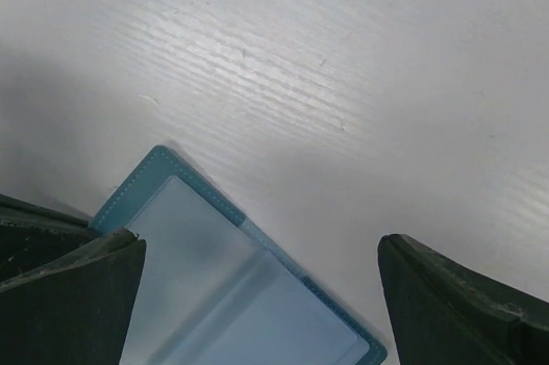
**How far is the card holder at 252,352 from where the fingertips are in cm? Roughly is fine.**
Distance is 11 cm.

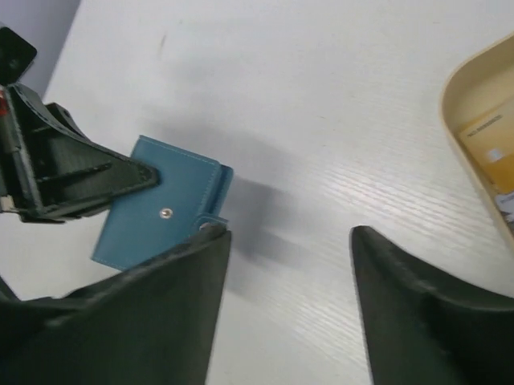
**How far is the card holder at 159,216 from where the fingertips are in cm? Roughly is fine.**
Distance is 16 cm.

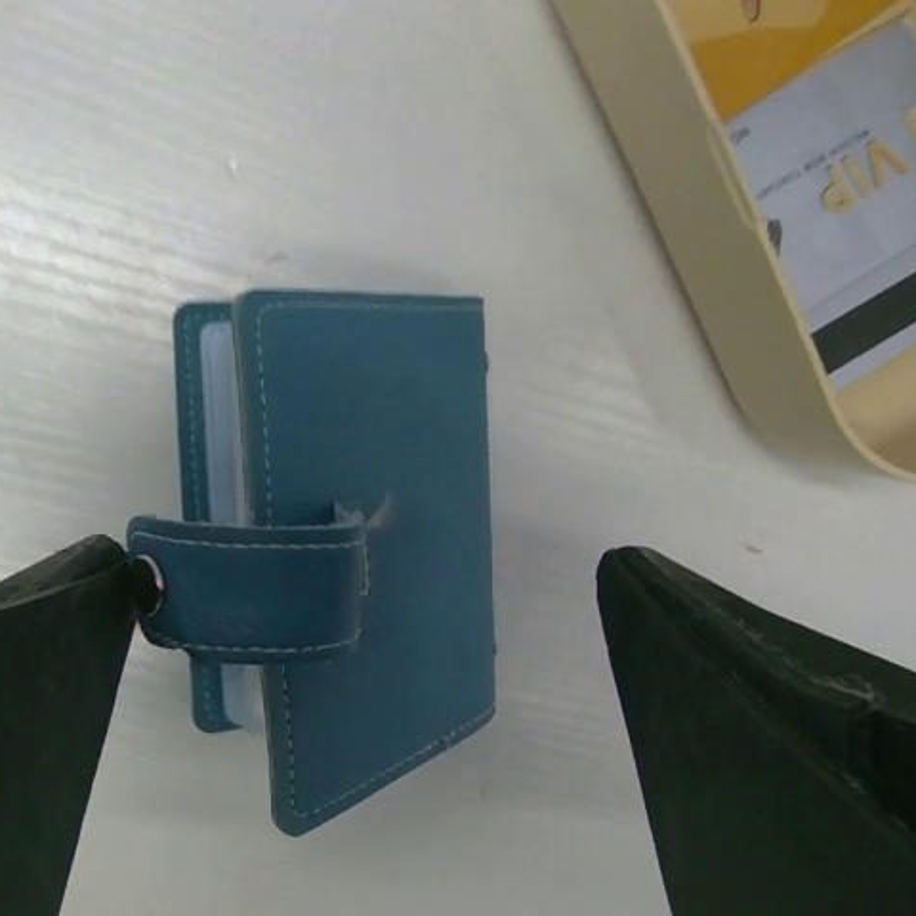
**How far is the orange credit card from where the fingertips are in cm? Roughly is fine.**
Distance is 17 cm.

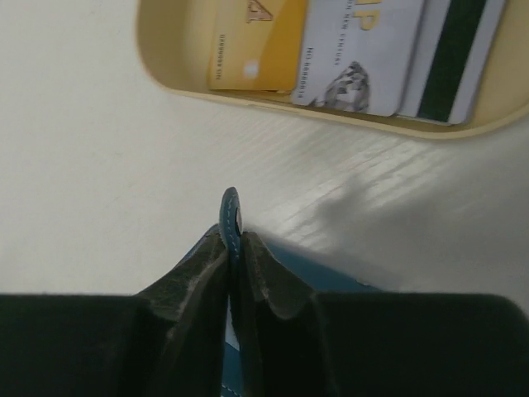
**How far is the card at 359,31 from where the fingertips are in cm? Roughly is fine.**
Distance is 11 cm.

